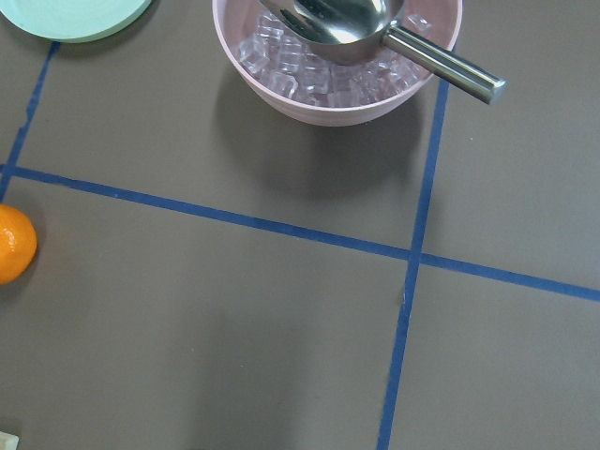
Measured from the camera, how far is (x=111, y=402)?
0.379 m

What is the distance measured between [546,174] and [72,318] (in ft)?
1.506

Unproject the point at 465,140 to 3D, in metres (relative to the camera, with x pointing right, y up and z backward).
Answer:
(0.158, 0.080, -0.418)

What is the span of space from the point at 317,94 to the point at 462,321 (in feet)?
0.779

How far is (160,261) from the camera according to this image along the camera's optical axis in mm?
403

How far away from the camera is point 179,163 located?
0.421 metres

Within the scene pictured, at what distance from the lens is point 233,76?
0.438 metres

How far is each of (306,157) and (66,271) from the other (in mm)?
249

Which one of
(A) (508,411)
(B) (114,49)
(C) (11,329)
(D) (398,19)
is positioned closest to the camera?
(D) (398,19)

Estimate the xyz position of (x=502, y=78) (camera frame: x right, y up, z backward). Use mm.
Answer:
(200, 144, -430)

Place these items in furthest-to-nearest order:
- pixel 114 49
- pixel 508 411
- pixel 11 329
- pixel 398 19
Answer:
pixel 114 49 → pixel 11 329 → pixel 508 411 → pixel 398 19

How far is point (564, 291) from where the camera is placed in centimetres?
38.7

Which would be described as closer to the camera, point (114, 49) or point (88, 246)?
point (88, 246)

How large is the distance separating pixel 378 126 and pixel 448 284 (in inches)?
6.46

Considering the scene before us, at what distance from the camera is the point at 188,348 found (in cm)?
38.6

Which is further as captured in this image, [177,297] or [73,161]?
[73,161]

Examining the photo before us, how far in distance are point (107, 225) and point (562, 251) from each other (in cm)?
42.2

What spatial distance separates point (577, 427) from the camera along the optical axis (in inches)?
14.34

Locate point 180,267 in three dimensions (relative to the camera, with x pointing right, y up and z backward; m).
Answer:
(-0.112, -0.041, -0.401)

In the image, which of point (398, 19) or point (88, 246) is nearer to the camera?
point (398, 19)

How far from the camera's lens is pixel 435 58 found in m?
0.317

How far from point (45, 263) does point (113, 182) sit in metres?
0.098

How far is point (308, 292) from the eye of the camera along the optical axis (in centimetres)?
39.3
